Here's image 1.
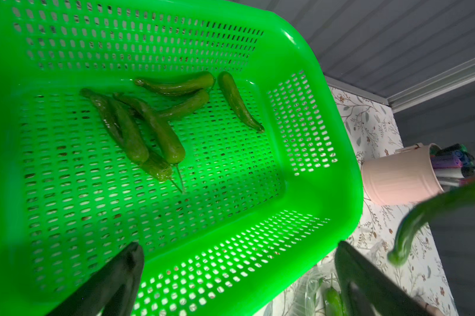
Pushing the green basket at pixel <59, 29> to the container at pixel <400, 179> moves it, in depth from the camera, farther
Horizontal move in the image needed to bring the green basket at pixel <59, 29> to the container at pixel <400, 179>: right.
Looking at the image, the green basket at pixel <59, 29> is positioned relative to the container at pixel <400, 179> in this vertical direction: up.
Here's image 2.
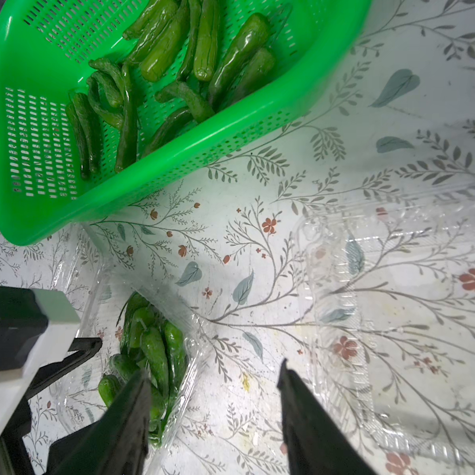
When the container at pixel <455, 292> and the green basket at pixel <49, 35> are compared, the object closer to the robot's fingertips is the container.
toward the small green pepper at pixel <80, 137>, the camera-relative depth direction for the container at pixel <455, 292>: farther
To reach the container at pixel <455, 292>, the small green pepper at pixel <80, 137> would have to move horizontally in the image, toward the right.
